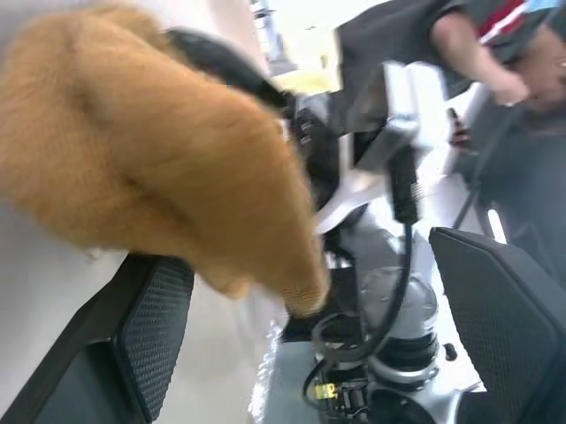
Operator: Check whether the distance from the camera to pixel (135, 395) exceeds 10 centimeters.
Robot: No
